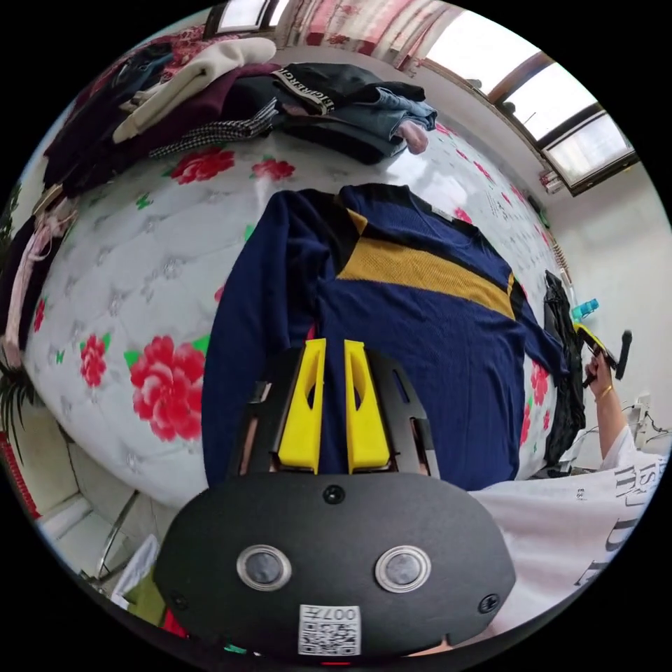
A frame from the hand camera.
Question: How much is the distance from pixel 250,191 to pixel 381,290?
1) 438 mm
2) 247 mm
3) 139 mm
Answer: 2) 247 mm

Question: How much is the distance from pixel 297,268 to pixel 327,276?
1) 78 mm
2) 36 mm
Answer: 2) 36 mm

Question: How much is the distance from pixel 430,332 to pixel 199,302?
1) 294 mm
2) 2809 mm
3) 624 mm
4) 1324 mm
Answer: 1) 294 mm

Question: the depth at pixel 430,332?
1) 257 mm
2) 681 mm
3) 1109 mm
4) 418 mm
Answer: 1) 257 mm

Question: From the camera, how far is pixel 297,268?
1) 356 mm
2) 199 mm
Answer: 2) 199 mm

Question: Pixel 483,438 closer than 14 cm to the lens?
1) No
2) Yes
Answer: 1) No

